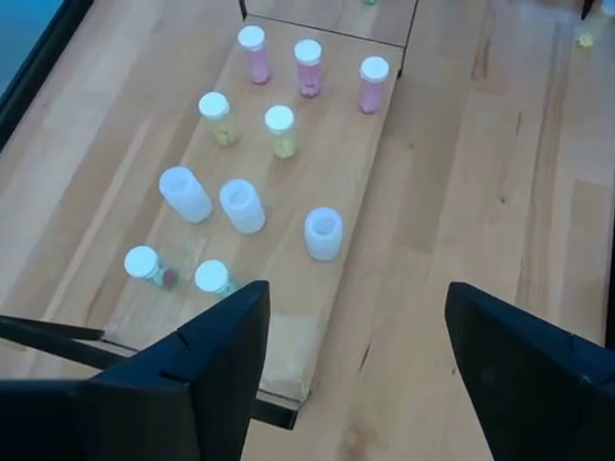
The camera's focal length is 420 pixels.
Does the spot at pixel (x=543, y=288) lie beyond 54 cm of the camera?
No
